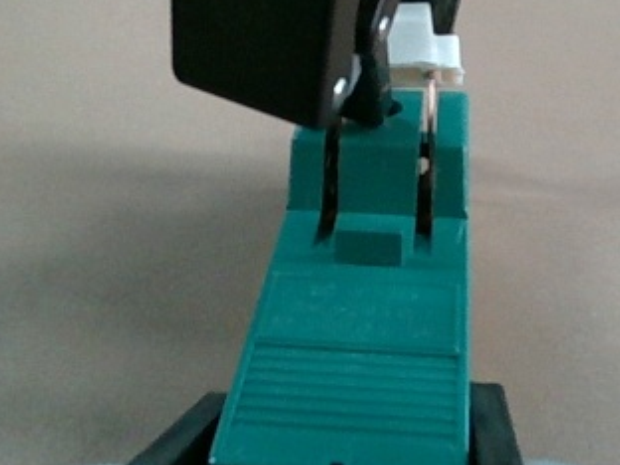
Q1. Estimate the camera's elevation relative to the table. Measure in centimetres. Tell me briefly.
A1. The lens's height over the table is 13.7 cm.

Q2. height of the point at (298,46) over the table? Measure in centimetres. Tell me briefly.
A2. The point at (298,46) is 7.8 cm above the table.

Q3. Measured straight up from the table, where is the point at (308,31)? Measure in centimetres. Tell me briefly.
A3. The point at (308,31) is 8.1 cm above the table.

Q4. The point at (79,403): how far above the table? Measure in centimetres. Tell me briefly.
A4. The point at (79,403) is 0.0 cm above the table.

